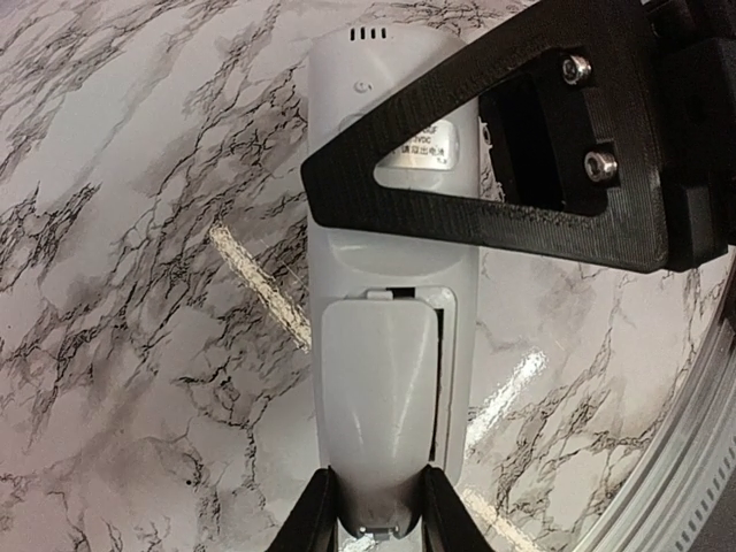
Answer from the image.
Checking: how far is the battery cover @ x=380, y=403 from my camera right now?
approximately 0.085 metres
Estimate how far from the lens the silver label @ x=424, y=148 is.
approximately 0.084 metres
What's the depth of pixel x=604, y=298 in this frame?
approximately 0.228 metres
Any idea how far the battery cover @ x=380, y=403 is from the silver label @ x=424, y=148?
approximately 0.058 metres
Please tell me the depth of pixel x=453, y=431 as seen from the camera.
approximately 0.096 metres
